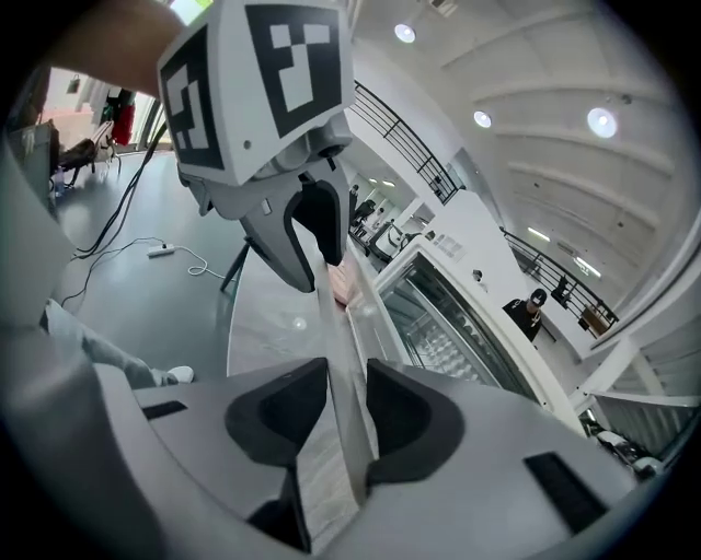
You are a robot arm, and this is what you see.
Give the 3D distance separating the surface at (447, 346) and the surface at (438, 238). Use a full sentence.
Measured in 3D, the distance from the surface at (447, 346) to the surface at (438, 238) is 4605 mm.

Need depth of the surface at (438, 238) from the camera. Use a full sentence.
The surface at (438, 238) lies at roughly 4235 mm from the camera.

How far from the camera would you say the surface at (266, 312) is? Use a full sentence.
The surface at (266, 312) sits 279 mm from the camera.

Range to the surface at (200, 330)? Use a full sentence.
The surface at (200, 330) has a depth from the camera of 719 mm.

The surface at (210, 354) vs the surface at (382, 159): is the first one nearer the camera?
Yes.

